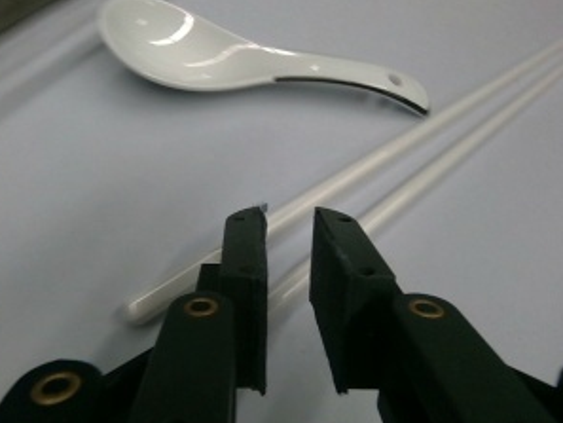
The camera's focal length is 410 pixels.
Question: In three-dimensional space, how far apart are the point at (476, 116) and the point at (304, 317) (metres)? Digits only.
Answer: 0.128

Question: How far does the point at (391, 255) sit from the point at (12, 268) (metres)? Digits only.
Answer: 0.126

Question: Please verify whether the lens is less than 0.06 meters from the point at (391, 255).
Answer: No

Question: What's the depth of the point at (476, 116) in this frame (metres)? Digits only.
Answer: 0.192

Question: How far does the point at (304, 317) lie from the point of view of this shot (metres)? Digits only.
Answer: 0.127

